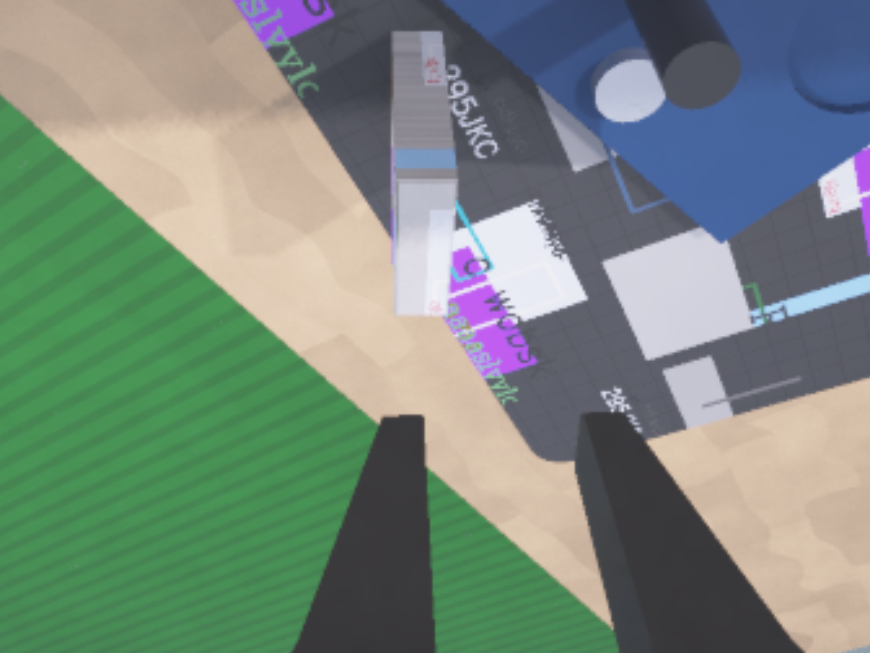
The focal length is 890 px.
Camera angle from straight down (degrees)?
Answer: 46
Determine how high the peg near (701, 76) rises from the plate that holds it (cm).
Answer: 5.4
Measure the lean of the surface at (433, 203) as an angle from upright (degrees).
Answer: 90
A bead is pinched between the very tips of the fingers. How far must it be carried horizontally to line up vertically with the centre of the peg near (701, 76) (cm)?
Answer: 5.6
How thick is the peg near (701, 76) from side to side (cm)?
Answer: 1.7
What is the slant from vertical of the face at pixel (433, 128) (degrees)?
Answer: 0
